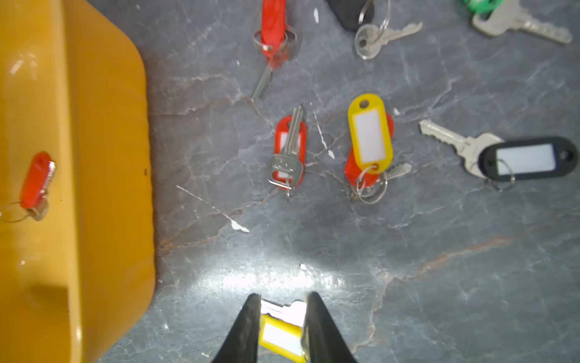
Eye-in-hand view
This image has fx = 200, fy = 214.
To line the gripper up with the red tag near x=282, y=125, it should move 2 millimetres to the left and 56 millimetres up.
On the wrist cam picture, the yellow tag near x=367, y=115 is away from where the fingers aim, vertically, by 64 millimetres up.
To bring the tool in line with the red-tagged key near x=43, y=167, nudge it left.
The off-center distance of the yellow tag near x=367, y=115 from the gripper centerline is 52 millimetres to the right.
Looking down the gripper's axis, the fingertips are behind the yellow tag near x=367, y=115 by 72 millimetres.
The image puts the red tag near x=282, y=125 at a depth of 145 millimetres.
